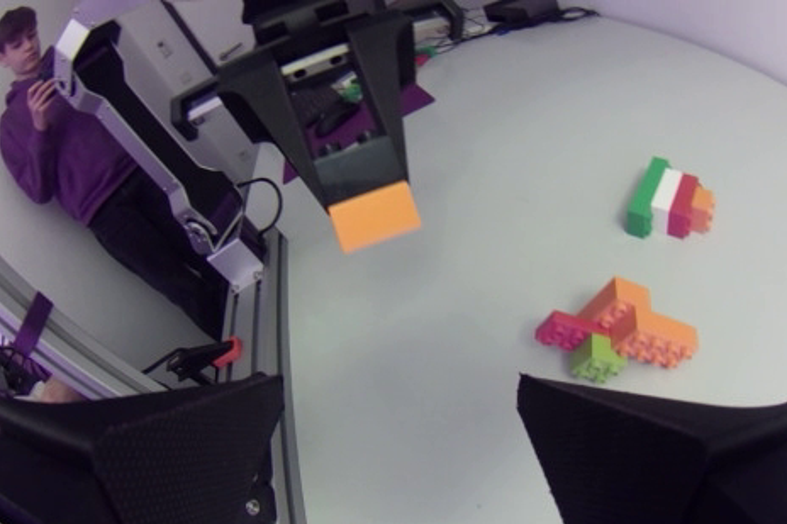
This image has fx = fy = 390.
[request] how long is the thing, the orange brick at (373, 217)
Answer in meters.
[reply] About 0.032 meters
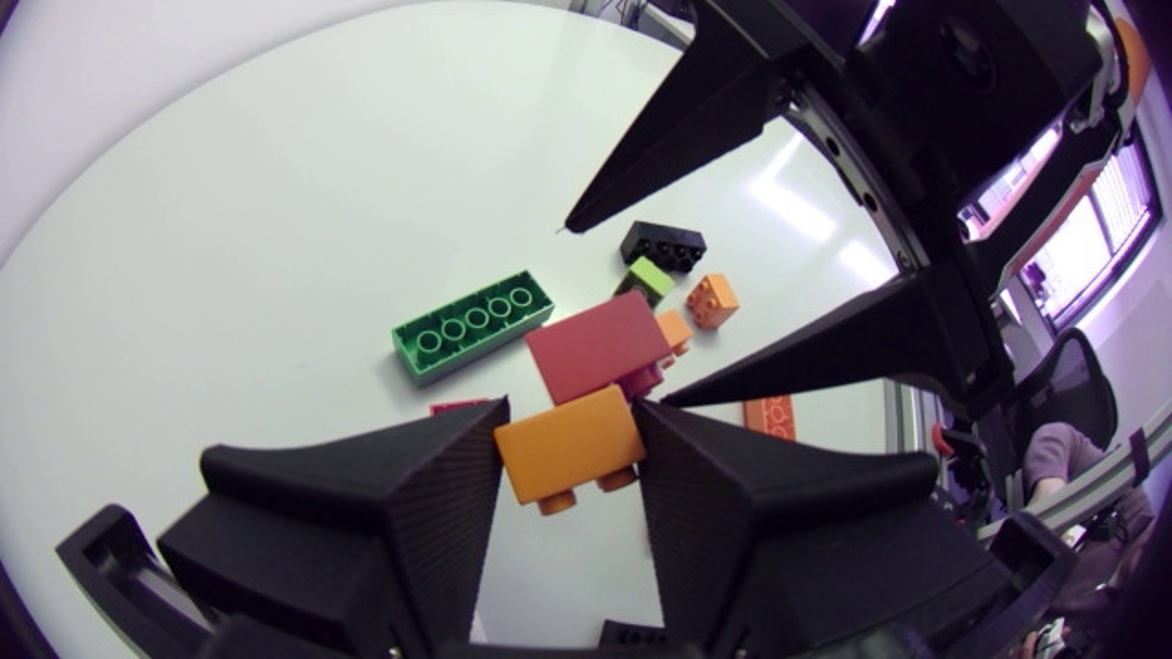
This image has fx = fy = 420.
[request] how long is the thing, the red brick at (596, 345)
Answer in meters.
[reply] About 0.030 meters
